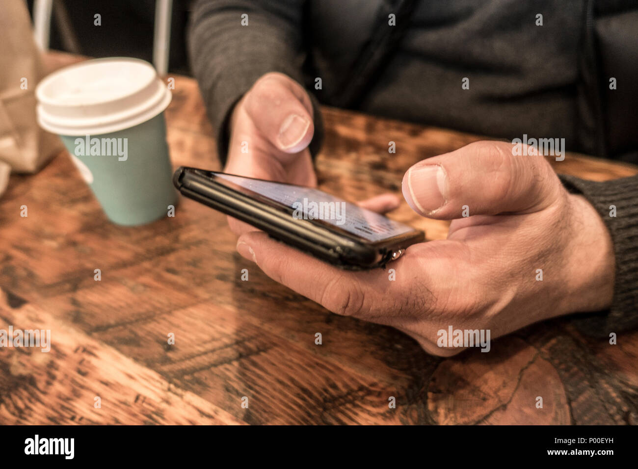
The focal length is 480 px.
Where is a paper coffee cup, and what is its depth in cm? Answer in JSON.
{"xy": [114, 133], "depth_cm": 30.8}
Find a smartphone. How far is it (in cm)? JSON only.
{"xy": [303, 218], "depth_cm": 19.4}
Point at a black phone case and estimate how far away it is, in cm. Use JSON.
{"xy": [289, 226], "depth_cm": 19.0}
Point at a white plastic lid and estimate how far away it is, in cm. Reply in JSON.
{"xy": [101, 97], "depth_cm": 31.7}
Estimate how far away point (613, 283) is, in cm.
25.9
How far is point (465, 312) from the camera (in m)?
0.238
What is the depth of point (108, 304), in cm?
29.4
